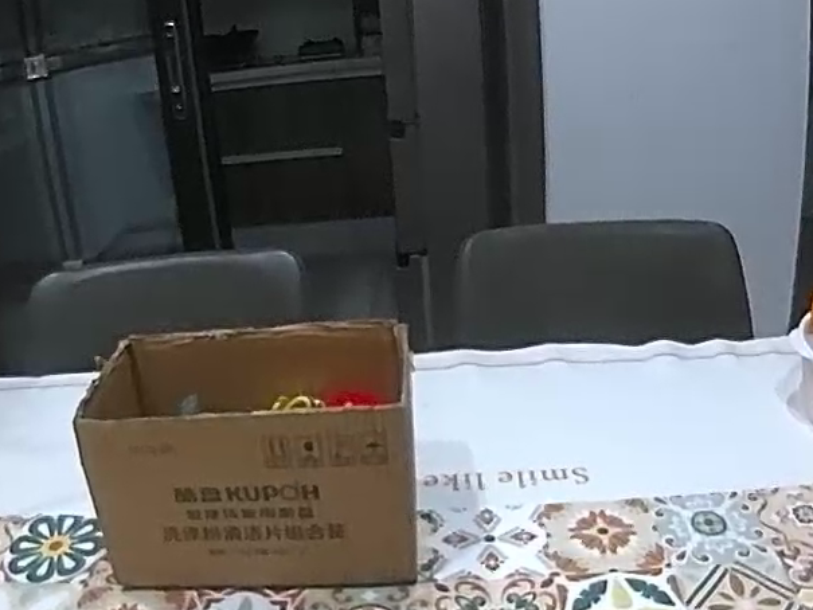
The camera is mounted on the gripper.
Is the cardboard box seen at (212, 485) too big across to fit between gripper fingers set to 0.098 m? Reply YES or NO.

YES

Does the cardboard box seen at (212, 485) need moving right or left to be centred horizontally in the frame?

right

